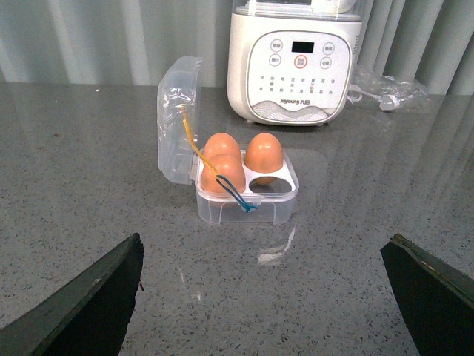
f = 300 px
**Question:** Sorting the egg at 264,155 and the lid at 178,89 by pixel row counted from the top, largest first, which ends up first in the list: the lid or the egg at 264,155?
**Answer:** the egg

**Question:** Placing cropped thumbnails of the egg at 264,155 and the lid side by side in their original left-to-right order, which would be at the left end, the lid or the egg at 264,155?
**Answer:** the lid

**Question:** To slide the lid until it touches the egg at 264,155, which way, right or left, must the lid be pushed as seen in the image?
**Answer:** right

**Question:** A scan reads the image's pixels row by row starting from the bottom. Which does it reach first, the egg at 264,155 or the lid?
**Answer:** the egg

